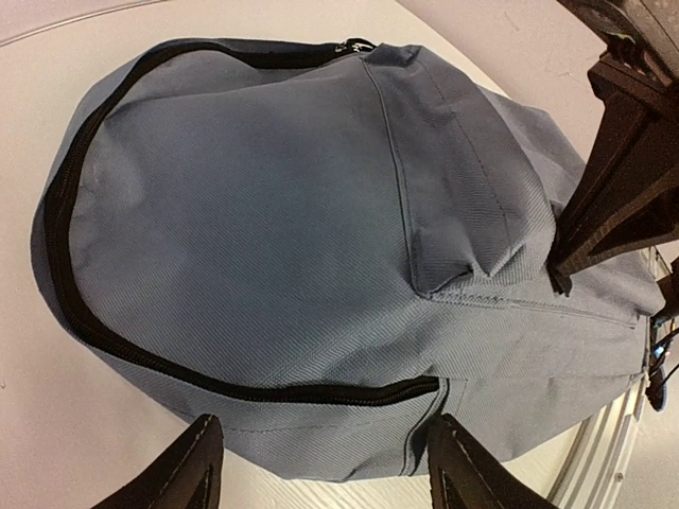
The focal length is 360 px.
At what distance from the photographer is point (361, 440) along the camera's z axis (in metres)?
0.140

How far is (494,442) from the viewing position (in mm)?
164

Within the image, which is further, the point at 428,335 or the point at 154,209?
the point at 154,209

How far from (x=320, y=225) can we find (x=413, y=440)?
111 millimetres

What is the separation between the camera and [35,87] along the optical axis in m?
0.246

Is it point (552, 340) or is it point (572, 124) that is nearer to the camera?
point (552, 340)

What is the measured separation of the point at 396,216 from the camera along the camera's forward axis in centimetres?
15.9

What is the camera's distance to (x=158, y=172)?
16.7 centimetres

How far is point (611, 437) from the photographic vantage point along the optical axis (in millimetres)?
266

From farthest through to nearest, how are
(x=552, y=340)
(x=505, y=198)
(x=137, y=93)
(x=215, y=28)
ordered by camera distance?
1. (x=215, y=28)
2. (x=137, y=93)
3. (x=552, y=340)
4. (x=505, y=198)

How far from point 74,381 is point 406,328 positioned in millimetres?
189

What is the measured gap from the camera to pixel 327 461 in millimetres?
139

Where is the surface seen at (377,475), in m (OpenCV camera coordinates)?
(0.024, 0.115, 0.157)

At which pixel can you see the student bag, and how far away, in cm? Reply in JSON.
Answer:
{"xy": [265, 233], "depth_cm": 15.8}

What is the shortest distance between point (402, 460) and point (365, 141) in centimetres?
16.6

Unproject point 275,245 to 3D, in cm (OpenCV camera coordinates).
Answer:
(-2.4, -0.1, 15.6)

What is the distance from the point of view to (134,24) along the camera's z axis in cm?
33.1

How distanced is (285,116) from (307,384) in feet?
0.458
